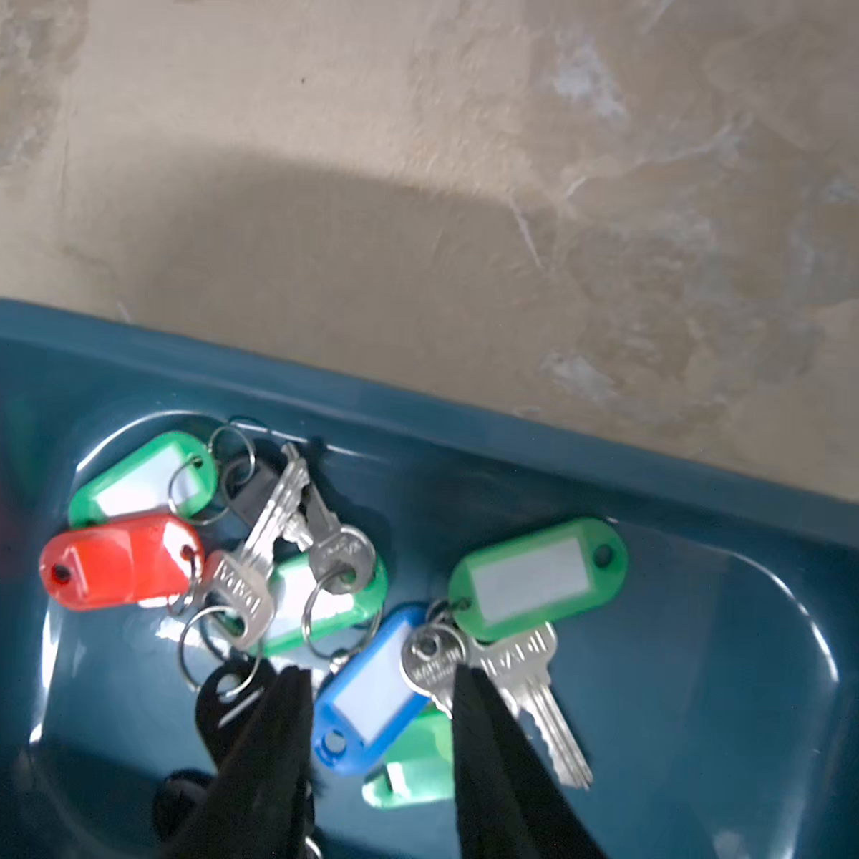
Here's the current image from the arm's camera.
**Is the measured width of the green tag near (539, 577) above 4.8cm?**
No

**Seen from the wrist camera, is moving the blue tag near (366, 707) toward the storage box near (221, 358) a move to the right or to the left?**
Left

**How do I get the blue tag near (366, 707) to the location of the green tag near (539, 577)? Answer in camera directions: left/right, up/down, forward/back.**
4.6cm to the right / 3.6cm up / 0.8cm back

**camera-relative depth of the storage box near (221, 358) versus the blue tag near (366, 707): farther or closer?**
Closer

